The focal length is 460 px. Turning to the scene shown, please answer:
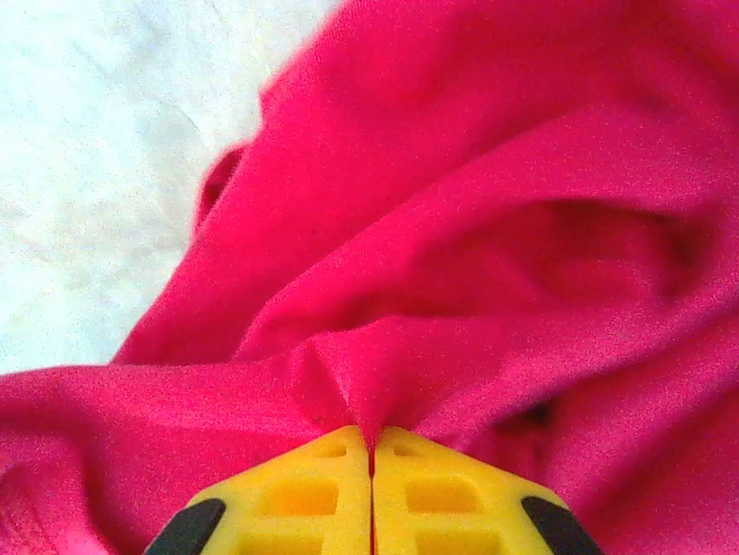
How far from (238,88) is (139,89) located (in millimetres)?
81

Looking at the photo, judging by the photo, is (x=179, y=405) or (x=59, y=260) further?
(x=59, y=260)

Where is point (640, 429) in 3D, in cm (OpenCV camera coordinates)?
(7.6, 4.1, 12.4)

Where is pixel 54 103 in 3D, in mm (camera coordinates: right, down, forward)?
(-214, -122, 311)

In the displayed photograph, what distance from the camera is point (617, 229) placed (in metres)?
0.14

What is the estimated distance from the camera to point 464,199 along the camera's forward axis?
142 mm

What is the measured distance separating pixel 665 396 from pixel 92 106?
13.29 inches

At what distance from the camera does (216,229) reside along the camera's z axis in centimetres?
18.8

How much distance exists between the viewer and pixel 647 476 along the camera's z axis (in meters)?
0.13

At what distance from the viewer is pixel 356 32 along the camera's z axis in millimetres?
159

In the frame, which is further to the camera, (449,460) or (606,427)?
(606,427)

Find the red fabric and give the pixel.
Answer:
[370,382]

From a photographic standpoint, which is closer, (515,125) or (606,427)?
(606,427)

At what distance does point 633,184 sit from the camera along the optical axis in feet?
0.43

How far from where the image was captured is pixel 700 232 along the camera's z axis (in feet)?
0.43

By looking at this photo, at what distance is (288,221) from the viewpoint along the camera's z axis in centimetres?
18.4

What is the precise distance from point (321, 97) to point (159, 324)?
0.12 meters

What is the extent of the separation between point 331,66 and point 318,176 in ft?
0.13
